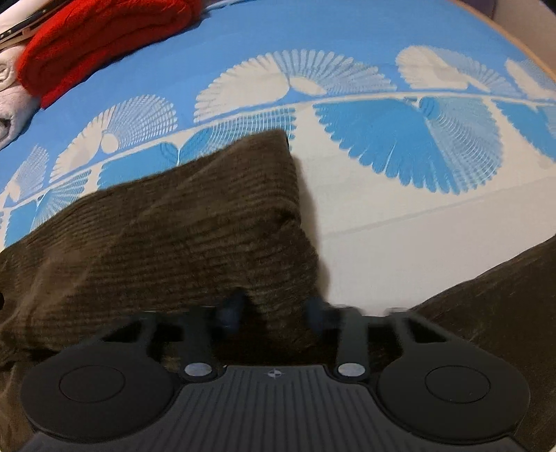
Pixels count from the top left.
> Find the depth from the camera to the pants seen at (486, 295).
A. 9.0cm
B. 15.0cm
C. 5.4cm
B. 15.0cm
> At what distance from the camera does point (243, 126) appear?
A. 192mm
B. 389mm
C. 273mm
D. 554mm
C. 273mm
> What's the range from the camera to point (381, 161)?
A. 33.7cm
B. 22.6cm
B. 22.6cm
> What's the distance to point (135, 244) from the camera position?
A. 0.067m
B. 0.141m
B. 0.141m
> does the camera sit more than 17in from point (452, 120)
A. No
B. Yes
A. No
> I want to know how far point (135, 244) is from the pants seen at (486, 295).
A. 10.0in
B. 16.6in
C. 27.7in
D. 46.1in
A. 10.0in
